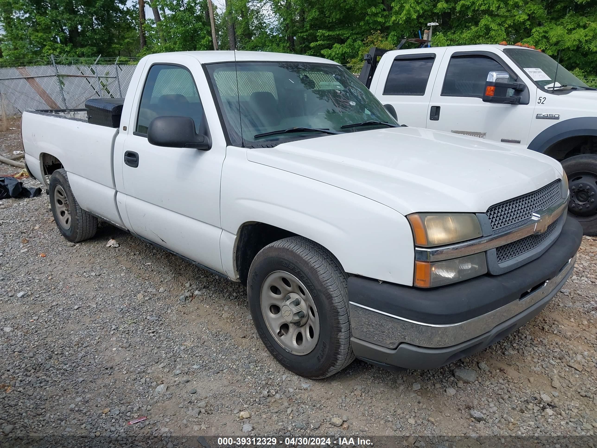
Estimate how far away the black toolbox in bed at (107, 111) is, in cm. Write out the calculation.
Opposite edges: (84, 105), (123, 105)
Actual size ~ 35.4 cm
Size in the image = 123 - 84 = 39 px
Focal length ~ 480 px
Distance = focal length * actual size / size in the image = 480 * 35.4 / 39 = 435.7 cm
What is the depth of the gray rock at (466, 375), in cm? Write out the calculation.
Opposite edges: (453, 373), (476, 376)
Actual size ~ 14.5 cm
Size in the image = sqrt((476 - 453)**2 + (376 - 373)**2) = 23 px
Distance = focal length * actual size / size in the image = 480 * 14.5 / 23 = 302.6 cm
